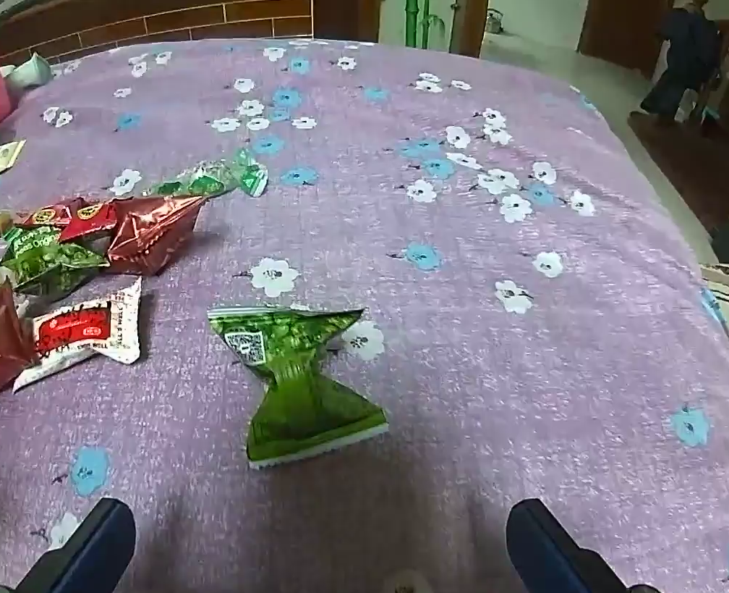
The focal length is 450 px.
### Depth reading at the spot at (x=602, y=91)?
about 289.7cm

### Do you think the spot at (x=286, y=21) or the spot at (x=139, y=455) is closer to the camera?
the spot at (x=139, y=455)

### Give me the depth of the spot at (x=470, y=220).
about 24.7cm

